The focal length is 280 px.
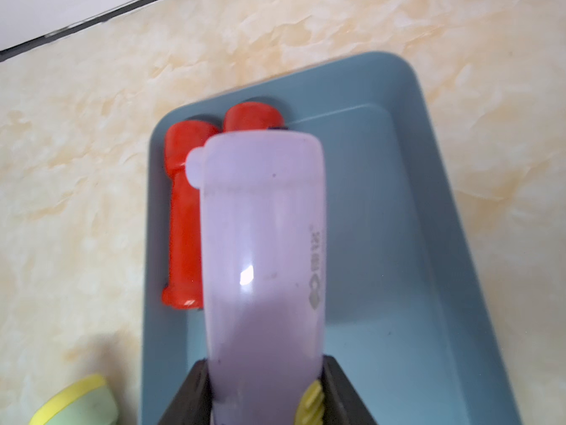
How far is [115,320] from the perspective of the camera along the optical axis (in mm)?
220

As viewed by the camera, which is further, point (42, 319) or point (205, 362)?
point (42, 319)

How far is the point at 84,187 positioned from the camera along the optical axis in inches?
10.41

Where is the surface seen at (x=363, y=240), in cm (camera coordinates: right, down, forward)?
(5.4, 1.7, 19.5)

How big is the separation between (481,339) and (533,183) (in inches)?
3.98

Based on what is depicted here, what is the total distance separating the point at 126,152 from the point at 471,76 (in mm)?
292

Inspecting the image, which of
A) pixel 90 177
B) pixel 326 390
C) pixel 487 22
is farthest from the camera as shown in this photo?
pixel 90 177

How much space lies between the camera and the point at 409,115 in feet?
0.620

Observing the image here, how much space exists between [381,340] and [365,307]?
2.0 cm

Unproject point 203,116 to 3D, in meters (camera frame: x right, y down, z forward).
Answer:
(-0.061, -0.068, 0.213)

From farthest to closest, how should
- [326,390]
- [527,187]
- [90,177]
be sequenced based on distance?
[90,177], [527,187], [326,390]

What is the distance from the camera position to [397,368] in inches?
6.76

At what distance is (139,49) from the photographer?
0.983 feet

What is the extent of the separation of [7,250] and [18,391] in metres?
0.125

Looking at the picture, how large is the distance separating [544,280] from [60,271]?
358 mm

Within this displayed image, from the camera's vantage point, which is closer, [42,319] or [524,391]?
[524,391]

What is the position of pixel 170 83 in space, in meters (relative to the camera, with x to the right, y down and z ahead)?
(-0.113, -0.120, 0.276)

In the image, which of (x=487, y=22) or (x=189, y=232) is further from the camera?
(x=487, y=22)

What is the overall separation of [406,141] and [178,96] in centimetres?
20.7

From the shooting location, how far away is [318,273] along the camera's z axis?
0.075 m

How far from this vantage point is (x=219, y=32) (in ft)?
0.916

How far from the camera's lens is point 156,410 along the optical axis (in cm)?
16.5

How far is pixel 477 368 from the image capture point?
152mm
